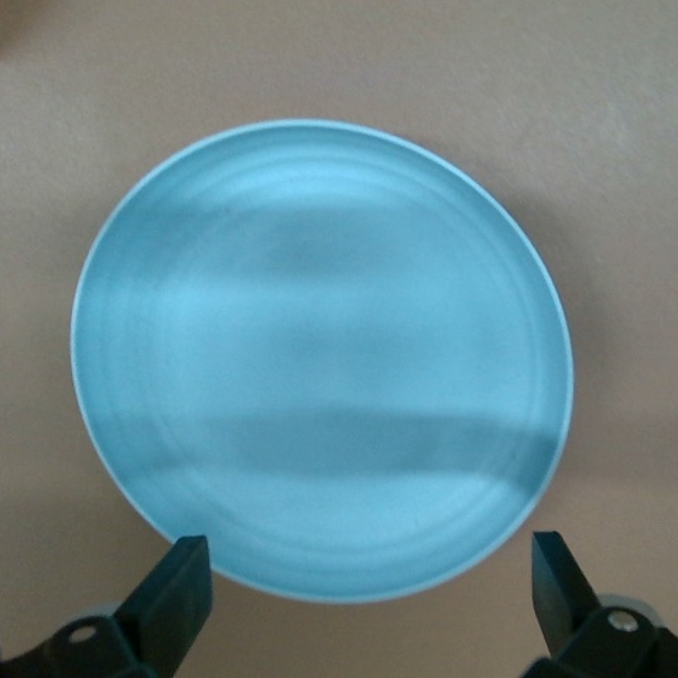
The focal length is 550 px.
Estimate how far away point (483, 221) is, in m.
0.206
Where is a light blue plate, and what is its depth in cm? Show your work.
Location: (321, 359)
Edges: (109, 219), (536, 503)
Span in the image = sqrt((536 - 109)^2 + (503 - 219)^2) = 513 px
Physical span: about 19.9 cm
Depth = focal length * physical span / span in the image = 550 * 19.9 / 513 = 21.3 cm
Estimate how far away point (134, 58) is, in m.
0.209
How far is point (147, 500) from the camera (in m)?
0.243
